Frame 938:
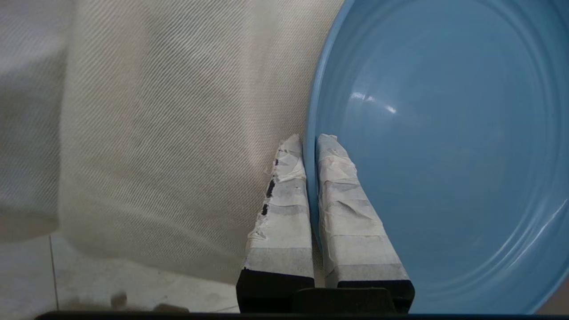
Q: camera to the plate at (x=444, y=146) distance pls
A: Looking through the camera, the plate at (x=444, y=146) is about 19.7 centimeters away.
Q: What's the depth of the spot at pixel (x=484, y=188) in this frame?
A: The camera sees the spot at pixel (x=484, y=188) at a depth of 20.9 centimeters.
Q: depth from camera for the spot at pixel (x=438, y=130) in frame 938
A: The distance from the camera to the spot at pixel (x=438, y=130) in frame 938 is 19.3 centimeters.
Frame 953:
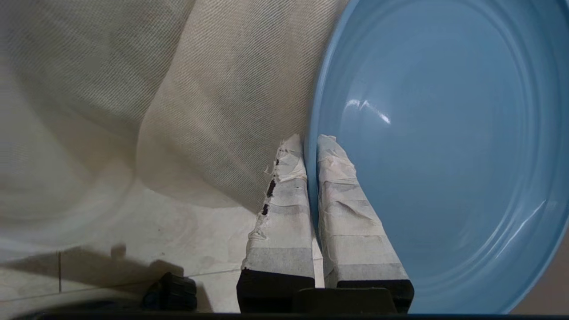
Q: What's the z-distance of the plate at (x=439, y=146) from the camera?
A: Seen from the camera, the plate at (x=439, y=146) lies at a depth of 18.6 centimeters.
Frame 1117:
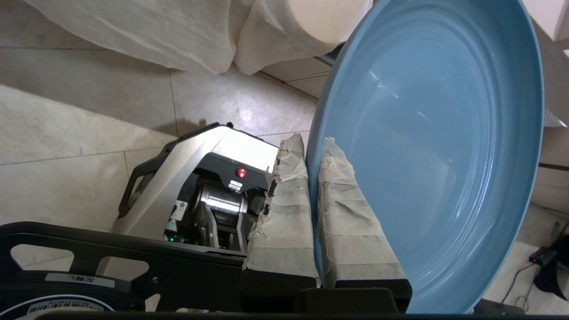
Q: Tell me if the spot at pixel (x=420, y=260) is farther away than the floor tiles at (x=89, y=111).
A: No
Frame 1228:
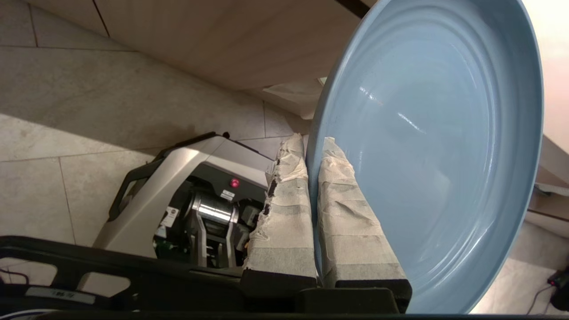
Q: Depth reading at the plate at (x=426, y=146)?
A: The depth of the plate at (x=426, y=146) is 17.9 centimeters.
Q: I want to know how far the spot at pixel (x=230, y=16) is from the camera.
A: From where the picture was taken, the spot at pixel (x=230, y=16) is about 39.0 centimeters away.
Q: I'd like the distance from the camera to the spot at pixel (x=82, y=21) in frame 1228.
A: From where the picture was taken, the spot at pixel (x=82, y=21) in frame 1228 is about 75.4 centimeters away.
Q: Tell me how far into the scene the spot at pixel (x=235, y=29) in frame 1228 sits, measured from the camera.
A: Looking through the camera, the spot at pixel (x=235, y=29) in frame 1228 is about 43.1 centimeters away.
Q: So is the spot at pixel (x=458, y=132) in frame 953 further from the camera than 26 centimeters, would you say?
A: No
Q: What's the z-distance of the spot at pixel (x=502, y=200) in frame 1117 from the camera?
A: The estimated depth of the spot at pixel (x=502, y=200) in frame 1117 from the camera is 19.7 centimeters.
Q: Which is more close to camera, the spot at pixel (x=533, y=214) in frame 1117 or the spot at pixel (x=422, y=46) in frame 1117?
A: The spot at pixel (x=533, y=214) in frame 1117 and the spot at pixel (x=422, y=46) in frame 1117 differ in depth, and the closer of them is the spot at pixel (x=422, y=46) in frame 1117.
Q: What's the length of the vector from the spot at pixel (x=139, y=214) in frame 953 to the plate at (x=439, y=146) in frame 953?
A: Between the spot at pixel (x=139, y=214) in frame 953 and the plate at (x=439, y=146) in frame 953, the distance is 52.5 centimeters.
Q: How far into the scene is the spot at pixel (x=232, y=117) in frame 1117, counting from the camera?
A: Seen from the camera, the spot at pixel (x=232, y=117) in frame 1117 lies at a depth of 109.6 centimeters.
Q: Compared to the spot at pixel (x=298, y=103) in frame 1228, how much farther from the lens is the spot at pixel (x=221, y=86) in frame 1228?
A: Relative to the camera, the spot at pixel (x=221, y=86) in frame 1228 is deeper than the spot at pixel (x=298, y=103) in frame 1228 by 23.6 centimeters.
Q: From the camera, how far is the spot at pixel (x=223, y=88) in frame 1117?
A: The distance from the camera to the spot at pixel (x=223, y=88) in frame 1117 is 106.1 centimeters.
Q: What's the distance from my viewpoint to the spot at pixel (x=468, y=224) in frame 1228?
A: The spot at pixel (x=468, y=224) in frame 1228 has a depth from the camera of 19.9 centimeters.
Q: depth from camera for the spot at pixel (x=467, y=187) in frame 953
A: Looking through the camera, the spot at pixel (x=467, y=187) in frame 953 is about 19.5 centimeters away.
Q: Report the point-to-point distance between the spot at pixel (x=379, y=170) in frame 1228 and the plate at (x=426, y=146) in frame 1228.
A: The plate at (x=426, y=146) in frame 1228 lies at a distance from the spot at pixel (x=379, y=170) in frame 1228 of about 3.8 centimeters.
